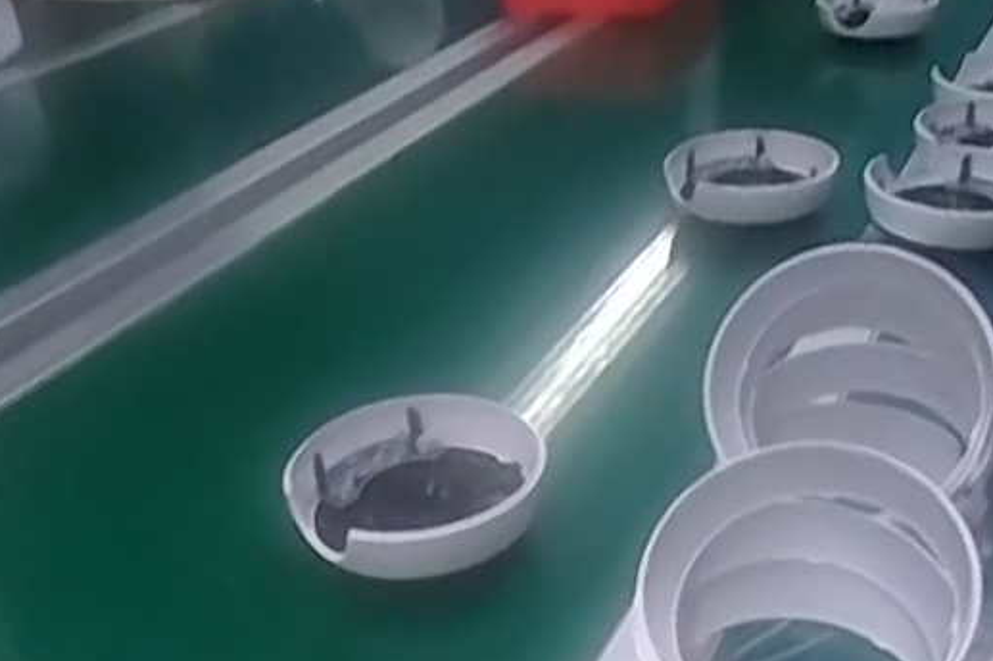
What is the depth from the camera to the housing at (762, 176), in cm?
90.4
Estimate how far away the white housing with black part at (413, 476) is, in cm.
57.5
